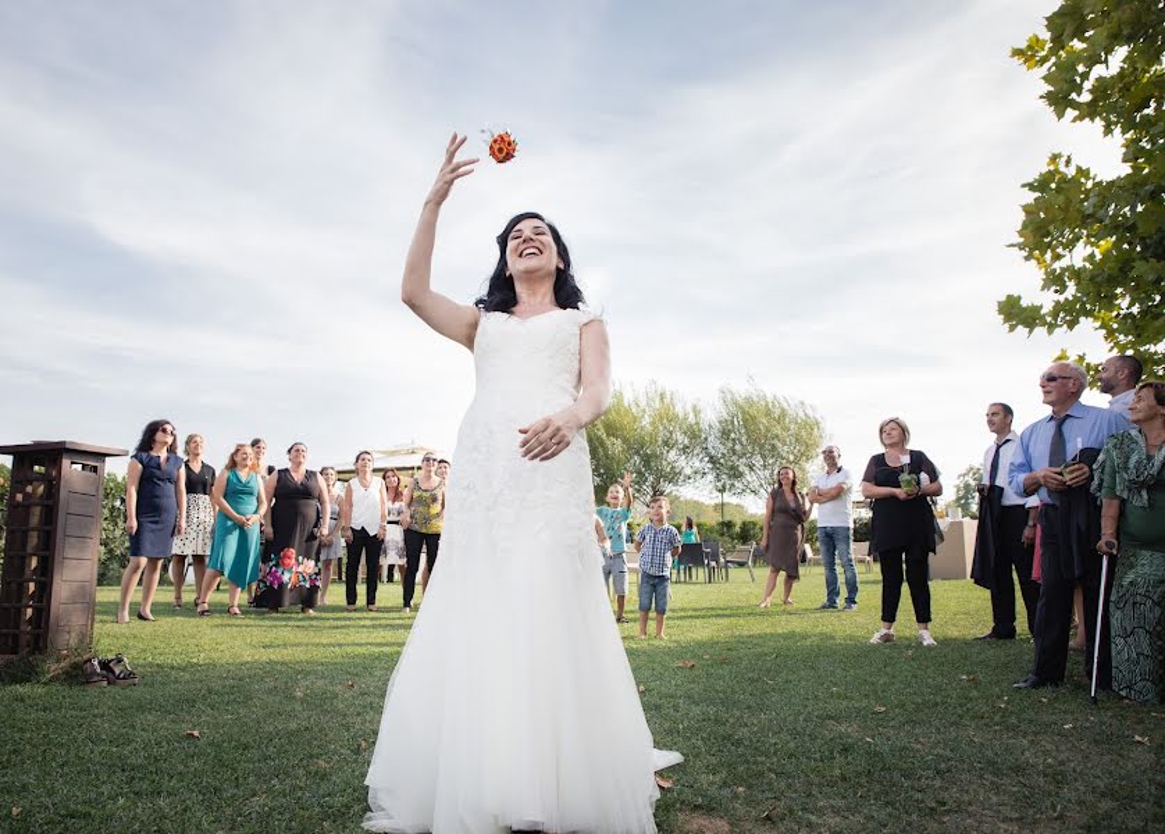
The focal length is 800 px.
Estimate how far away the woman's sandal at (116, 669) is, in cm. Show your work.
Edge pixels: (98, 659), (137, 682)
Real size ≈ 31.8 cm
Size in pixels = √((137 − 98)² + (682 − 659)²) = 45 px
Depth = focal length × real size / size in pixels = 800 × 31.8 / 45 = 565.3 cm
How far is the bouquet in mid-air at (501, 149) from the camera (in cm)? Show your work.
Edge pixels: (502, 130), (502, 165)
Real size ≈ 14.6 cm
Size in pixels = 165 − 130 = 35 px
Depth = focal length × real size / size in pixels = 800 × 14.6 / 35 = 333.7 cm
